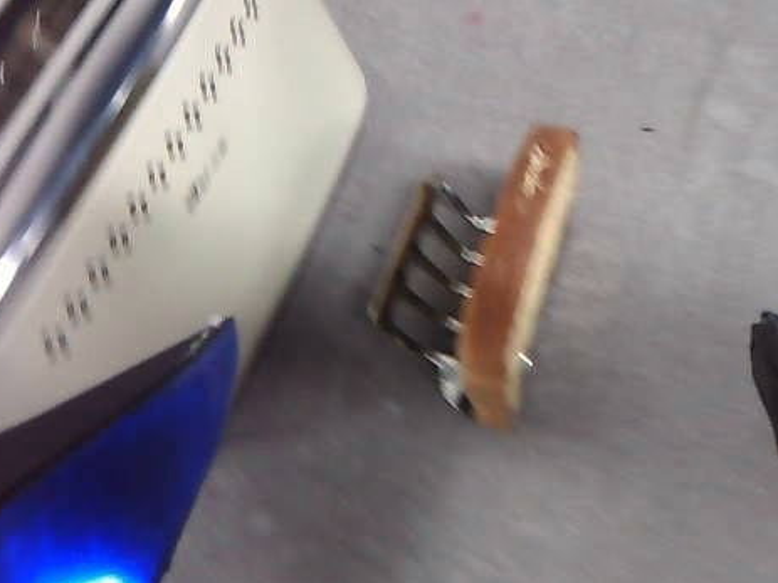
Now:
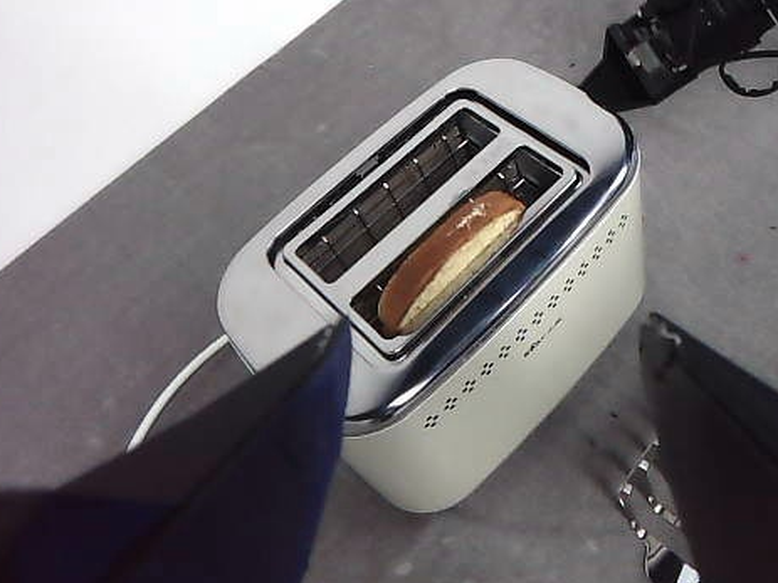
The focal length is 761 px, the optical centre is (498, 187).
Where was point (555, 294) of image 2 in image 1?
[190, 109]
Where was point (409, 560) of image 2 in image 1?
hidden
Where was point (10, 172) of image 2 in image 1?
out of view
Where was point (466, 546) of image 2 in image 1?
[237, 469]
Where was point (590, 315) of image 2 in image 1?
[281, 129]
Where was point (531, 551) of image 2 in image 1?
[318, 440]
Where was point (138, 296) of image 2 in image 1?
out of view
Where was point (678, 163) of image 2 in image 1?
out of view
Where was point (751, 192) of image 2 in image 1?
out of view
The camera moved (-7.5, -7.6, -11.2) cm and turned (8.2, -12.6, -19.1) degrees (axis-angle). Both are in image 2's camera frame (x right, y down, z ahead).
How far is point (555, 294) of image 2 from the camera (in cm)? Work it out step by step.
In image 1: (190, 109)
Lens distortion: small
Corrected for the turn = (190, 109) rotated by (-8.2, 12.6, 19.1) degrees = (393, 155)
Disparity in x = 393 - 555 = -162 px
Pixels from centre = 393 - 498 = -105 px
Depth = (focal length * move right - pixels from centre * move ahead) / disparity = (761 * (-7.5) - (-105) * (-11.2)) / (-162) = (-5707.5 - 1176) / (-162) = -6883.5 / (-162) = 42.5 cm
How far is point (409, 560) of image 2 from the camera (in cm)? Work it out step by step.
In image 1: hidden, so can't triangulate
Depth ~ 50.4 cm
